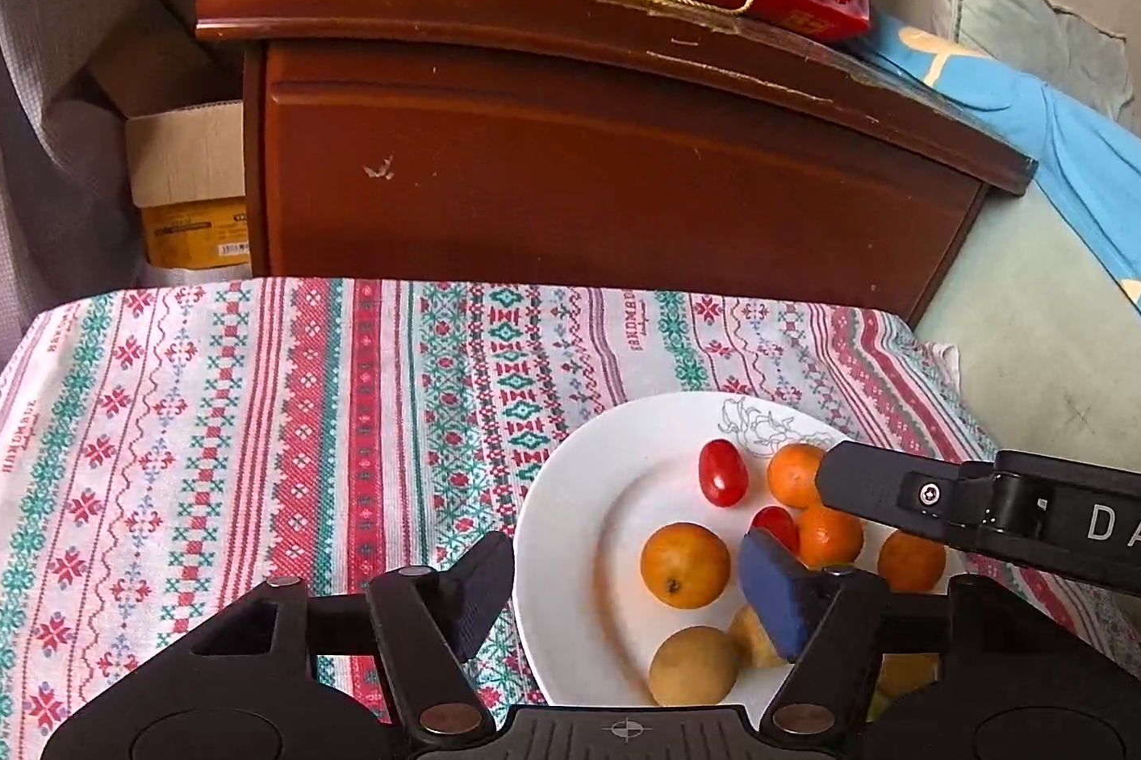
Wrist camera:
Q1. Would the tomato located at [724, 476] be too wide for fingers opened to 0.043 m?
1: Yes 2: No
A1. 2

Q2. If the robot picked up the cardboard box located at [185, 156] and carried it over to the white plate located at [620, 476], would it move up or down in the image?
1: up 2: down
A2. 2

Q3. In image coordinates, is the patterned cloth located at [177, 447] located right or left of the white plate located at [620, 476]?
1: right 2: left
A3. 2

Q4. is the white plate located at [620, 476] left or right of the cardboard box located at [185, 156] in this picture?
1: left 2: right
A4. 2

